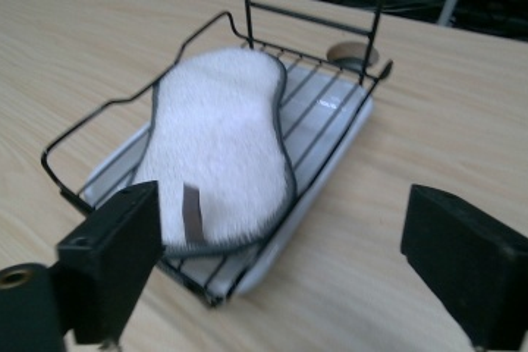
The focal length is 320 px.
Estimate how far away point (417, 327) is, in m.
0.17
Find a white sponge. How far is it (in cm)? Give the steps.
Pixel: (214, 150)
Opposite edges: (146, 153), (281, 142)
Apparent span = √((281 - 146)² + (153 - 142)²) = 135 px
Physical span ≈ 8.0 cm
Depth = focal length · physical span / apparent span = 320 · 8.0 / 135 = 19.0 cm
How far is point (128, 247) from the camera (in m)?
0.07
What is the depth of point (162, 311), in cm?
18.4
